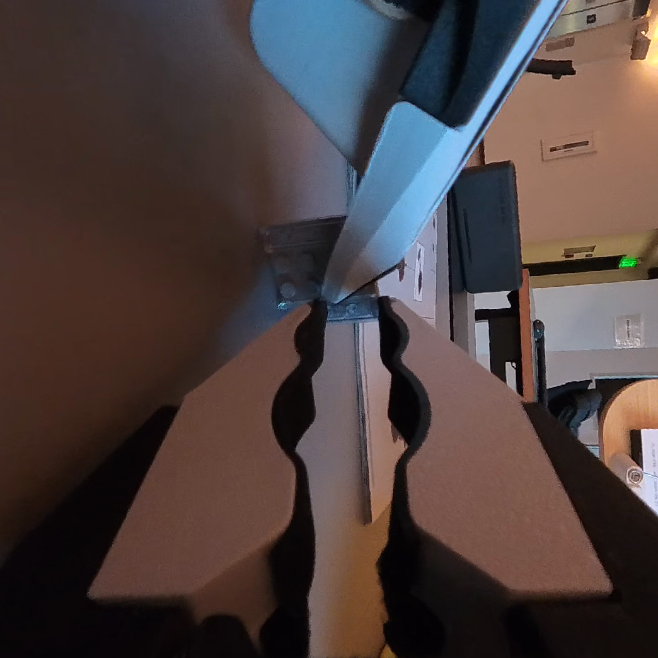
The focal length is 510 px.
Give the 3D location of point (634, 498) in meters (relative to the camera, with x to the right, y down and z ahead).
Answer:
(0.047, 0.026, 0.073)

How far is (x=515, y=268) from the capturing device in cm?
51.3

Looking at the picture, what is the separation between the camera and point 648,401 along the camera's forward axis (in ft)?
1.322

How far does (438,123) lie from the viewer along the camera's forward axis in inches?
4.00

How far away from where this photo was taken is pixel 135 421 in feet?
0.343

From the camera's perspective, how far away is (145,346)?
109 millimetres

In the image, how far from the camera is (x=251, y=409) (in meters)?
0.094

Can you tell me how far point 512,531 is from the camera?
0.069 meters

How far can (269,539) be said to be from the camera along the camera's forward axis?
7.0 cm

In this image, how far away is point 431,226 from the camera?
368 mm
